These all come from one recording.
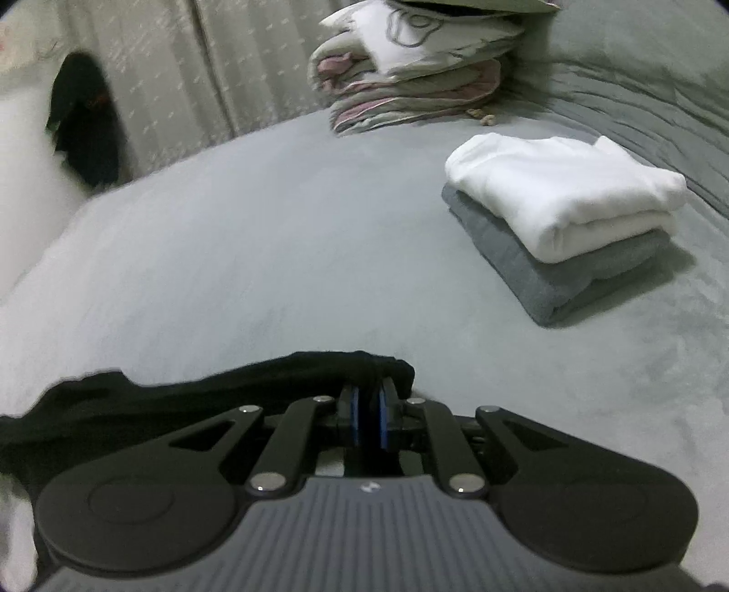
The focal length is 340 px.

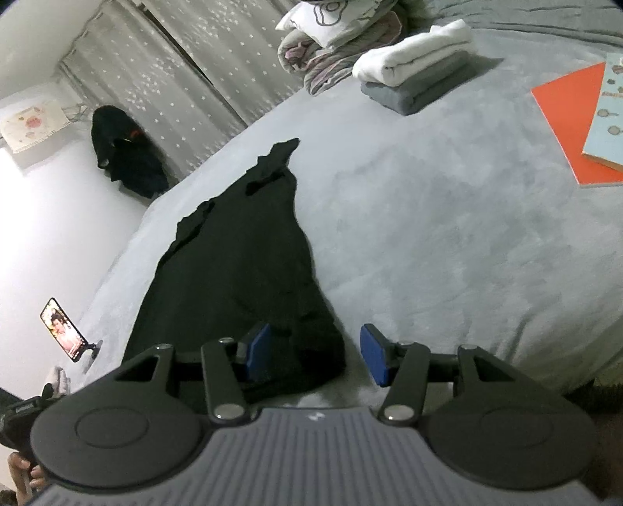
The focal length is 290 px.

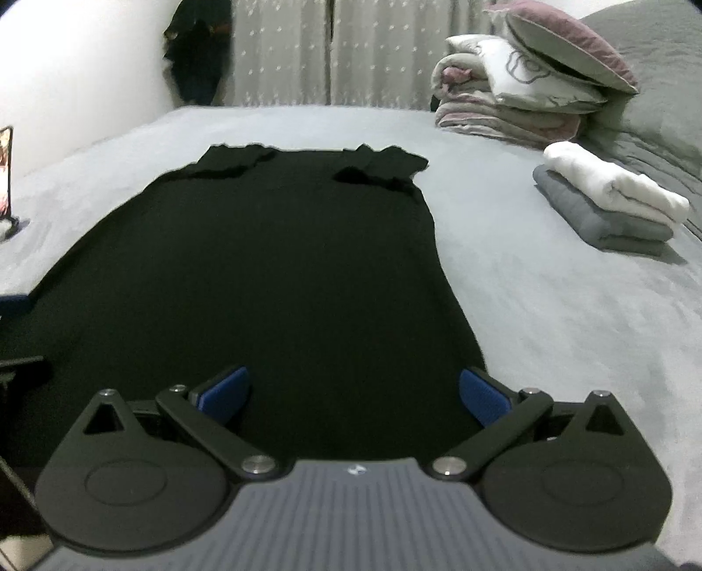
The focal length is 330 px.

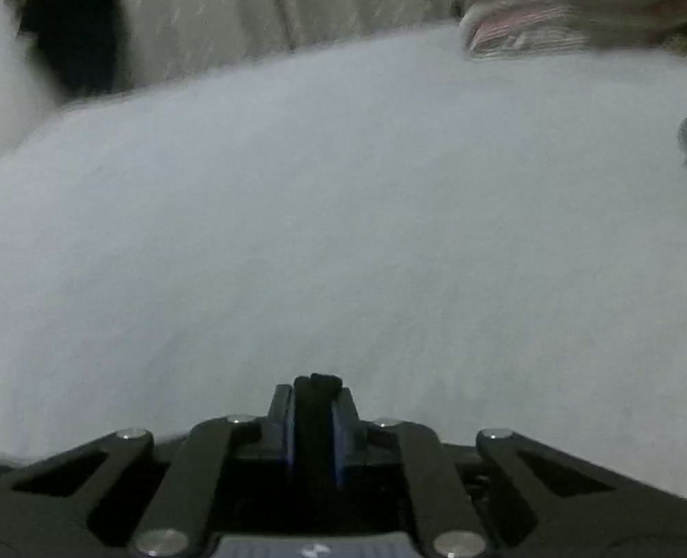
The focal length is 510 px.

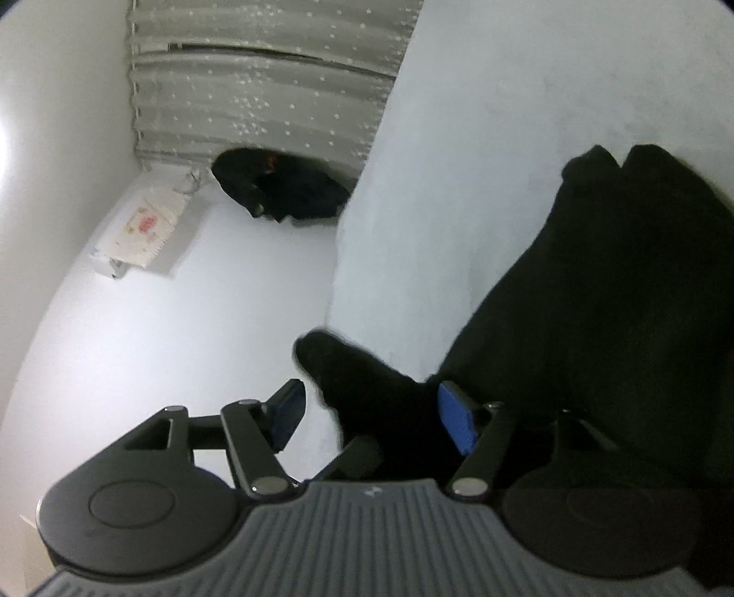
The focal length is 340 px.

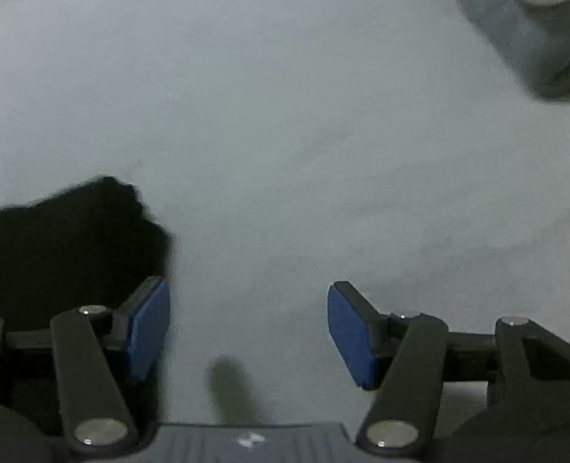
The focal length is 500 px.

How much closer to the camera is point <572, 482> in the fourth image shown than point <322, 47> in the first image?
60.4cm.
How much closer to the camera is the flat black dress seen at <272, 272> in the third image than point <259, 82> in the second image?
192.2cm.
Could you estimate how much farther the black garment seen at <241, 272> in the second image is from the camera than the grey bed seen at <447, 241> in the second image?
13.7cm.
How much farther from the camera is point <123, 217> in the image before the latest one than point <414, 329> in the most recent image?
193.1cm.
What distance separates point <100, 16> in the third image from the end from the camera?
199.6cm.
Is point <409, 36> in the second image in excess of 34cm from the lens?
Yes.
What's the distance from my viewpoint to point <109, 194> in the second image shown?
211.3cm.
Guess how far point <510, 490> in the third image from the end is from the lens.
7.0cm.
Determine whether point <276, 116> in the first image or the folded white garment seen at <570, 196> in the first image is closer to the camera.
The folded white garment seen at <570, 196> in the first image.
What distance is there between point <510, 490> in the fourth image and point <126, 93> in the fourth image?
269.6cm.
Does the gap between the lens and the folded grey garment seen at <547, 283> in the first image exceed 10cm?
Yes.
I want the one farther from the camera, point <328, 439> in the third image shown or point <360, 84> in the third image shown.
Point <360, 84> in the third image shown.
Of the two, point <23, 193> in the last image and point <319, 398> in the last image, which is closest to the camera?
Point <319, 398> in the last image.
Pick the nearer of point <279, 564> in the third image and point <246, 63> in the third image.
Point <279, 564> in the third image.
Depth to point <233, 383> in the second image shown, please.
6.8cm.
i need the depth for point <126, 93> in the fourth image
230.8cm.
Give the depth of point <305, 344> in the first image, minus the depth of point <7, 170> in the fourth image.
-72.9cm.
